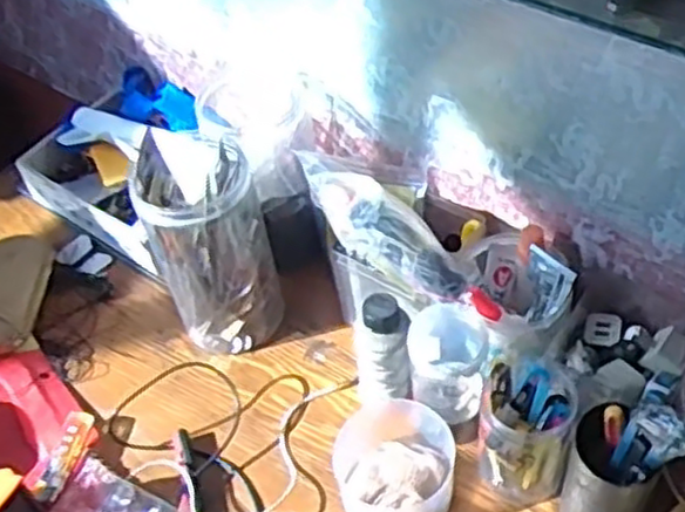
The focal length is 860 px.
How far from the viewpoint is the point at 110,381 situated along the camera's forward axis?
32.87 inches

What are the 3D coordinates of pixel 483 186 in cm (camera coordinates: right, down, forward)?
(12.4, -6.1, 74.2)

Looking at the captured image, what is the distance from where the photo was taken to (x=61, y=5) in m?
0.98

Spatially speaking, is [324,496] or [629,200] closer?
[629,200]

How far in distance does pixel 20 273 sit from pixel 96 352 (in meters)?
0.12

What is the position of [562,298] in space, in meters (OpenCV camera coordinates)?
(0.179, 0.034, 0.684)

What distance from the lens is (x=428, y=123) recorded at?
0.73m

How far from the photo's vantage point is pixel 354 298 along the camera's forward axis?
2.483 ft

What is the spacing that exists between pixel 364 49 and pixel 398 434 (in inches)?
13.13

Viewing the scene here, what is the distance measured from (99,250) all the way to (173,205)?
23.7 cm

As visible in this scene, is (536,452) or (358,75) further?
(358,75)

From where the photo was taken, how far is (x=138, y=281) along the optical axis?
0.91 metres

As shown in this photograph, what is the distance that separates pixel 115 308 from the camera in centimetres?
88.1

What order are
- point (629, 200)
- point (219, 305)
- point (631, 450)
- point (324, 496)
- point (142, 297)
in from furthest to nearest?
1. point (142, 297)
2. point (219, 305)
3. point (324, 496)
4. point (629, 200)
5. point (631, 450)

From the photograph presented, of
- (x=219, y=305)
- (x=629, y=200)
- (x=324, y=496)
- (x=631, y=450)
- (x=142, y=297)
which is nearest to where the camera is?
(x=631, y=450)

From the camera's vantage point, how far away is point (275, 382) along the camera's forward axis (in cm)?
79.0

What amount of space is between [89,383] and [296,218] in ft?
0.80

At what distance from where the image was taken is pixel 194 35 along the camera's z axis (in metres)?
0.87

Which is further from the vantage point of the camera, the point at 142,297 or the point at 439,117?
the point at 142,297

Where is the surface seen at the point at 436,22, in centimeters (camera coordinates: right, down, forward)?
(7.5, -18.3, 66.8)

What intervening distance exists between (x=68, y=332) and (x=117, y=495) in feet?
0.75

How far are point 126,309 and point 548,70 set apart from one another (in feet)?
1.60

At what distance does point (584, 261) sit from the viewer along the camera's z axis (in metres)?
0.71
